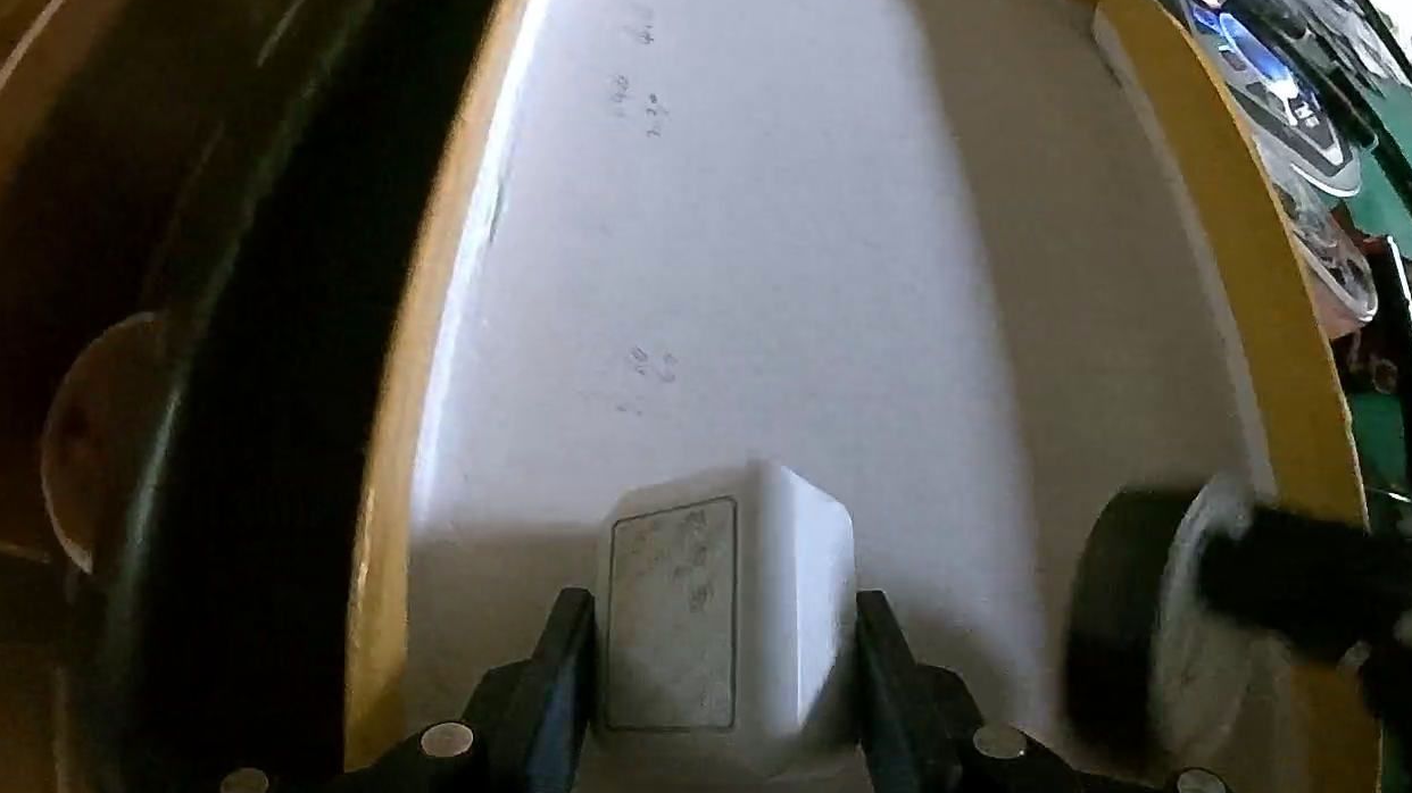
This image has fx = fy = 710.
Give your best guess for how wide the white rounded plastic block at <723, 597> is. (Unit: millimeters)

It measures about 38mm.

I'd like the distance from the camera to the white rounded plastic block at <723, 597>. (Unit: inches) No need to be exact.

Approximately 4in.

